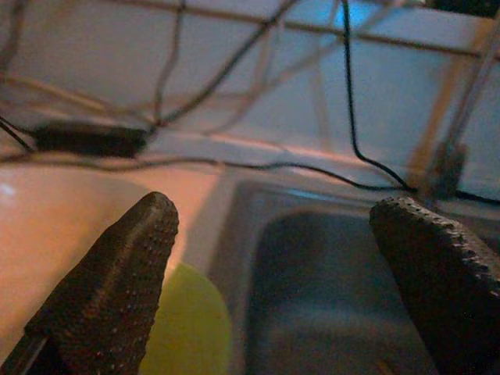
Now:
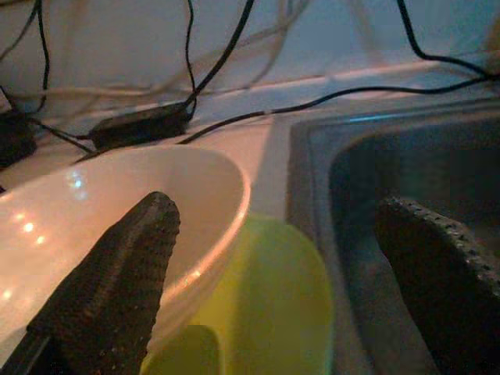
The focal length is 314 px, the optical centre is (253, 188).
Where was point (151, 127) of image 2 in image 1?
[101, 143]
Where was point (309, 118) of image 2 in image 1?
[255, 179]
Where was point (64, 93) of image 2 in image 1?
[19, 81]
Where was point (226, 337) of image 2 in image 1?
out of view
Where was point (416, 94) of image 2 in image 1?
[348, 184]
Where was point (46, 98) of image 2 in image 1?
out of view
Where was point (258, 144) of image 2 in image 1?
[202, 191]
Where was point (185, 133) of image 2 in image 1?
[136, 159]
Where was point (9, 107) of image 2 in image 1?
out of view
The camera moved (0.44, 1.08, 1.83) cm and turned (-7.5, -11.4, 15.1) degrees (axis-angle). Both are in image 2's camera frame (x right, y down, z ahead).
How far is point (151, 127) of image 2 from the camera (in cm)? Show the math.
In image 1: (101, 143)
Lens distortion: small
With the camera's turn undone = (101, 143) rotated by (7.5, 11.4, -15.1) degrees = (158, 137)
Disparity in y = 137 - 127 = 10 px
Pixels from centre = 137 - 188 = -51 px
Depth = (focal length * move down - pixels from centre * move ahead) / disparity = (314 * 1.08 - (-51) * 1.83) / 10 = (339.12 - (-93.33)) / 10 = 432.45 / 10 = 43.2 cm
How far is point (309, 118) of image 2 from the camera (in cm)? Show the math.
In image 1: (255, 179)
Lens distortion: small
With the camera's turn undone = (255, 179) rotated by (7.5, 11.4, -15.1) degrees = (310, 129)
Disparity in y = 129 - 118 = 11 px
Pixels from centre = 129 - 188 = -59 px
Depth = (focal length * move down - pixels from centre * move ahead) / disparity = (314 * 1.08 - (-59) * 1.83) / 11 = (339.12 - (-107.97)) / 11 = 447.09 / 11 = 40.6 cm
